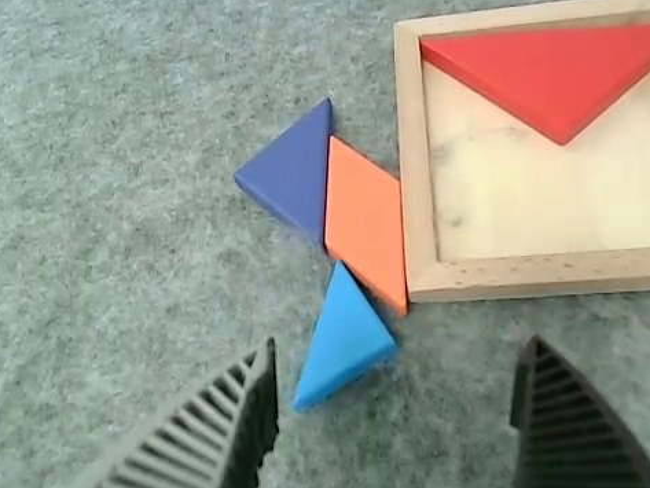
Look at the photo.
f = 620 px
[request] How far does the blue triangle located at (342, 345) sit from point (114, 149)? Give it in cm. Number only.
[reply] 13.2
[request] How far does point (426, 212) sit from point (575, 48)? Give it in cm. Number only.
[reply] 8.5
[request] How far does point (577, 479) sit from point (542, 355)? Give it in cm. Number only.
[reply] 3.4
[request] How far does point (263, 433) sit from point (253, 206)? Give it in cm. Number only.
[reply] 12.1
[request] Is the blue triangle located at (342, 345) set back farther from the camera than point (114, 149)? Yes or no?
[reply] no
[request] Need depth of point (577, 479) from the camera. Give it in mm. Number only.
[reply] 88
